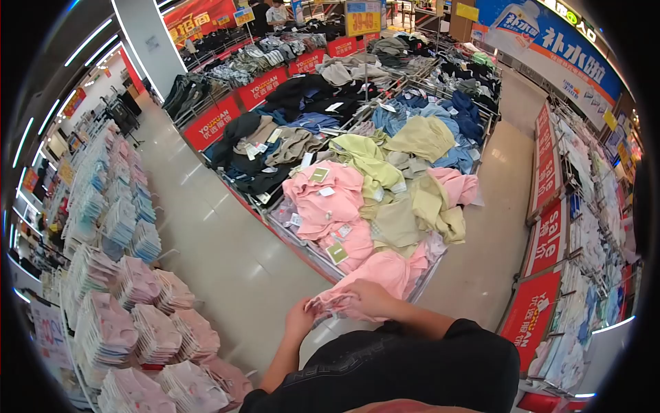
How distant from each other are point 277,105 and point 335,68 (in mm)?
587

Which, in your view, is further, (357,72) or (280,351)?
(357,72)

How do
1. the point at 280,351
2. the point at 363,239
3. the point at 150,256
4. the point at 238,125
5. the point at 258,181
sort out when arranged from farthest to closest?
the point at 150,256 > the point at 238,125 > the point at 258,181 > the point at 363,239 > the point at 280,351

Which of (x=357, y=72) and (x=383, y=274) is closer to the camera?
(x=383, y=274)

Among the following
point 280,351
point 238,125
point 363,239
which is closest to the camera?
point 280,351

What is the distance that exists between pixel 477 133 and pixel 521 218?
134.7cm

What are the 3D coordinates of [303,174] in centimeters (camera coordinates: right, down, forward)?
(-10.4, -13.7, 85.6)

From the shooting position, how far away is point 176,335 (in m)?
0.79

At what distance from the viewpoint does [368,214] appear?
0.88 metres

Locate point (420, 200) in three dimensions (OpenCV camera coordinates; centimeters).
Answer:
(36.3, -2.8, 78.2)

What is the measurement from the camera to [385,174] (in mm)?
909

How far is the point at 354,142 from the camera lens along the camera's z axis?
1008 millimetres

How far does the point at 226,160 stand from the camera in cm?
103.9

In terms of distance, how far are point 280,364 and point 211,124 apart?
7.671 feet

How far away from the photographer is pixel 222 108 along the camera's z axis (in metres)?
1.95

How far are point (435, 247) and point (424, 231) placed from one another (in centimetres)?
9.5

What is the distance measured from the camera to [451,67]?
1.58 meters

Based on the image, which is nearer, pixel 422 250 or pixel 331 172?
pixel 422 250

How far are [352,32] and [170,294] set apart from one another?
193.0 cm

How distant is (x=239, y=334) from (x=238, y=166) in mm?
1626

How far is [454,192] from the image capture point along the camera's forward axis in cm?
76.1

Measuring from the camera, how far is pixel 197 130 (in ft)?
6.17

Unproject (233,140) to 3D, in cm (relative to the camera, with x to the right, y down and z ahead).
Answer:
(-54.2, -38.4, 107.3)
